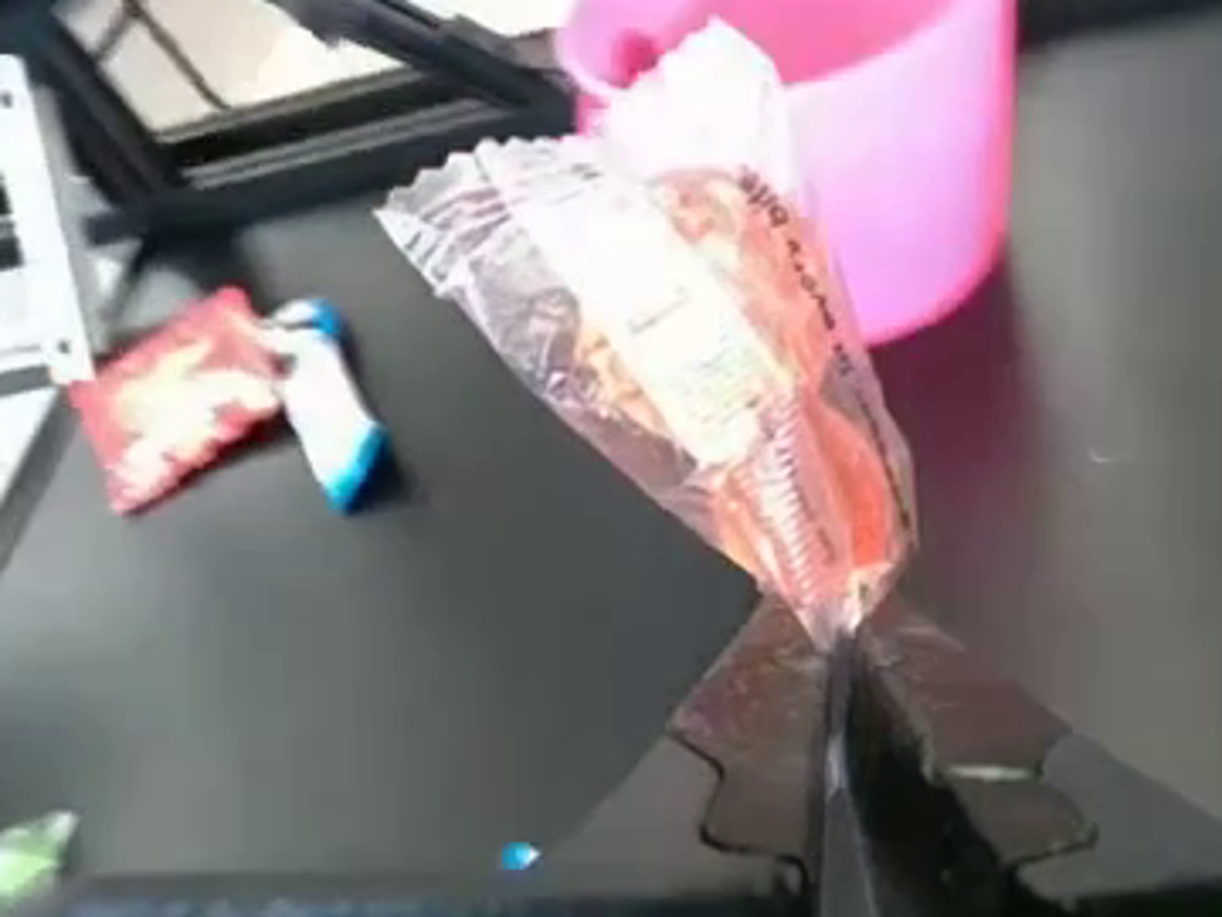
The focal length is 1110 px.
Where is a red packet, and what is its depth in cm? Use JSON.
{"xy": [181, 395], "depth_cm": 46.6}
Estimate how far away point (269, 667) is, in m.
0.38
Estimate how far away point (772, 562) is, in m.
0.10
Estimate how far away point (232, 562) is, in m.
0.41
